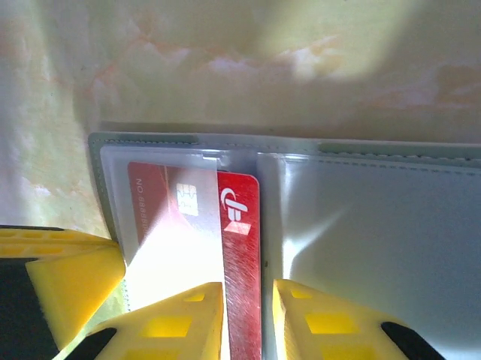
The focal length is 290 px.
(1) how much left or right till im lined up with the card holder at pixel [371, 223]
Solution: 31 millimeters to the right
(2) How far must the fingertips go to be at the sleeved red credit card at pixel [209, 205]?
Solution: approximately 31 millimeters
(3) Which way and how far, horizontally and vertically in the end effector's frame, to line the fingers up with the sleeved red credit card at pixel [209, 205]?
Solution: 13 millimeters to the left, 24 millimeters up
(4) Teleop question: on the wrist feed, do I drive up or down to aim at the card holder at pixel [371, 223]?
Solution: up
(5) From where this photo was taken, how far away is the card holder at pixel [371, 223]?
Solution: approximately 74 millimeters
